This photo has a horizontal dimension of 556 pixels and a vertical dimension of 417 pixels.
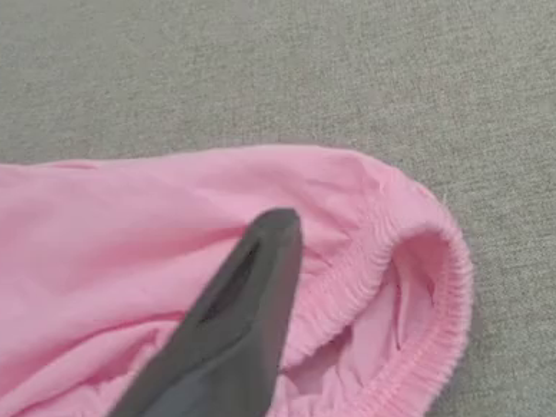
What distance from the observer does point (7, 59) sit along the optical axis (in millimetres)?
347

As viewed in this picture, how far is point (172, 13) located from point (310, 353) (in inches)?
8.14

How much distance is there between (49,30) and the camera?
35.5 cm

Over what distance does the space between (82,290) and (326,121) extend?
3.55 inches

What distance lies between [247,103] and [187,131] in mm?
23

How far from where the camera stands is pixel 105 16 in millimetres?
349

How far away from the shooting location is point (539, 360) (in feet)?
0.531

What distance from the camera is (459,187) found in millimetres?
201

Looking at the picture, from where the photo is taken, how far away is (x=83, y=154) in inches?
10.76

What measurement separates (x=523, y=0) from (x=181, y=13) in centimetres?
15.4

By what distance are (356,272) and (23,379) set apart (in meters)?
0.091

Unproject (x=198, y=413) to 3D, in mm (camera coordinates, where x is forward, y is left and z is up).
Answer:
(79, 8, -22)

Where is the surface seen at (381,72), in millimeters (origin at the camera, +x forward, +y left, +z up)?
(247, -37, 48)

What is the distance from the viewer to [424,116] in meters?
0.226

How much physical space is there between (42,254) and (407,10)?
0.506 ft

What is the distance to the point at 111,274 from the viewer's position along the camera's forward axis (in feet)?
0.686

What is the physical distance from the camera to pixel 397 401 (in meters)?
0.158

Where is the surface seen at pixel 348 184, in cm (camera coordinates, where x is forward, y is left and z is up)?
(17.9, -1.8, 0.6)
